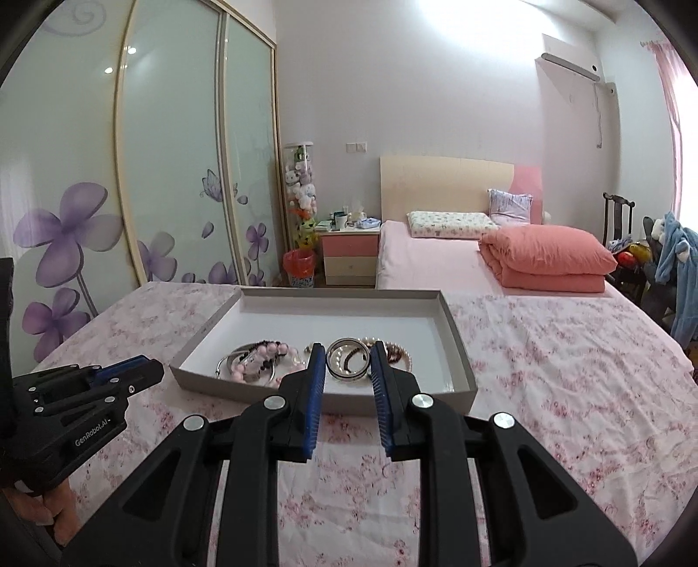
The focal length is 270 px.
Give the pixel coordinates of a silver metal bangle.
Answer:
[348,360]

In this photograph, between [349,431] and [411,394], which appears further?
[349,431]

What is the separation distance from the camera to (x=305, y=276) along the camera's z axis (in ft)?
6.864

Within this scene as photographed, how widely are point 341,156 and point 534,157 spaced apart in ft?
5.752

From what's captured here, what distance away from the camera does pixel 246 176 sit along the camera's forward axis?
1678mm

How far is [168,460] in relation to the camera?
49 millimetres

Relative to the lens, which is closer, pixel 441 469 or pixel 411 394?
pixel 441 469

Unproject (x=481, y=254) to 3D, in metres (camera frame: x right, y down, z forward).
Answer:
(0.793, -0.167, 1.459)

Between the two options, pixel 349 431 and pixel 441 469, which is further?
pixel 349 431

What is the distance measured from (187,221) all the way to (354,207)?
4.448ft

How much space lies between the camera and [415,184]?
2051 mm

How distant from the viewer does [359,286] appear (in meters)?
2.171

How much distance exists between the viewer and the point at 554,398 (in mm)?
209

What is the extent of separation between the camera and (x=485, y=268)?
50.92 inches

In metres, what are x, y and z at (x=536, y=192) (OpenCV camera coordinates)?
(1.650, -0.790, 1.846)

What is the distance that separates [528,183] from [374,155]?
1.378 metres

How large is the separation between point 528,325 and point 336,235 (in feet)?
5.867

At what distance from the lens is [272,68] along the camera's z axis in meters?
1.755
